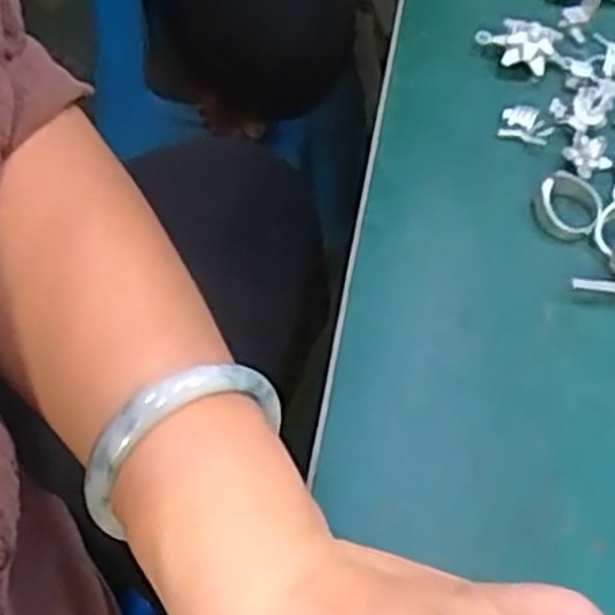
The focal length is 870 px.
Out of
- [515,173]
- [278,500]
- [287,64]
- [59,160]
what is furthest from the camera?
[287,64]

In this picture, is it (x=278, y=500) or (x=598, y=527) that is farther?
(x=598, y=527)

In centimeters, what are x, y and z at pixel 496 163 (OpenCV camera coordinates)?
(7.9, -6.0, 38.1)

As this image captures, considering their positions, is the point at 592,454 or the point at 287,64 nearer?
the point at 592,454

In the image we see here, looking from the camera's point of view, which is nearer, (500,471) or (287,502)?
(287,502)

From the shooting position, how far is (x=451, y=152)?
385 millimetres

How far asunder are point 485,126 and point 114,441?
23.1cm

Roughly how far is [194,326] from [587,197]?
179 mm

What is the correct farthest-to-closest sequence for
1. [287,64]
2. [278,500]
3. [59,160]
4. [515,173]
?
[287,64]
[515,173]
[59,160]
[278,500]

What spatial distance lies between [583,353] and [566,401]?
21mm

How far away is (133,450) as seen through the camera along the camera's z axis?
0.790 ft

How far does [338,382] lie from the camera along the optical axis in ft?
1.069

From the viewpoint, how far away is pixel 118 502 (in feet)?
0.810

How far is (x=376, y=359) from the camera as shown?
0.330 meters

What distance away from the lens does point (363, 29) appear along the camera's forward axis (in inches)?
38.20

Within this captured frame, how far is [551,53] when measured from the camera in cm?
40.8

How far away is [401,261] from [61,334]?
0.471 ft

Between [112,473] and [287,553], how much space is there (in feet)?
0.188

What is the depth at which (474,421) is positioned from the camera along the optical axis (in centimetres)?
31.8

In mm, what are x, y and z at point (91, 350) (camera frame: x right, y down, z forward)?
(-68, 14, 268)

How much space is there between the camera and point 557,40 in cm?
41.3

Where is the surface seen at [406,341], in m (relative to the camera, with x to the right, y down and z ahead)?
(0.038, 0.013, 0.334)

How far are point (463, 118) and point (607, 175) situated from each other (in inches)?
2.60
